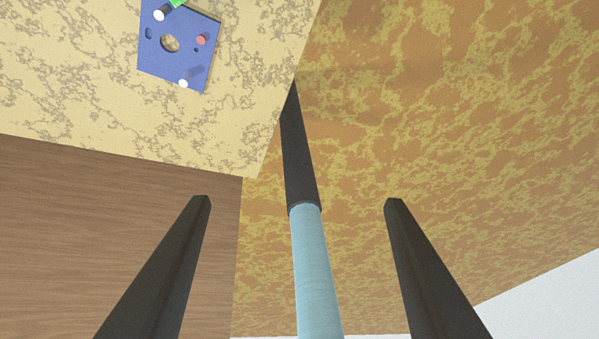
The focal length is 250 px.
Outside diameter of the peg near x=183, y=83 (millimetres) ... 12 millimetres
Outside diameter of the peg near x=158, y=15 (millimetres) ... 10 millimetres
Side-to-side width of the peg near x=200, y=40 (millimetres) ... 11 millimetres
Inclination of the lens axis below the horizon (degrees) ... 46 deg
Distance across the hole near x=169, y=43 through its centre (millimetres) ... 25 millimetres
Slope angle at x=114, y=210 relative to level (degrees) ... 90 deg
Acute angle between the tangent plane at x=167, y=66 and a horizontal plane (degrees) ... 0 deg
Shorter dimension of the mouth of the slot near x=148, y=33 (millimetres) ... 8 millimetres
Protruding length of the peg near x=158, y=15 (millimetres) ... 38 millimetres
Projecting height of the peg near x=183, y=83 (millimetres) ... 32 millimetres
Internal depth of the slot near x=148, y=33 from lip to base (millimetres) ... 5 millimetres
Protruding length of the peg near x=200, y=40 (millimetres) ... 10 millimetres
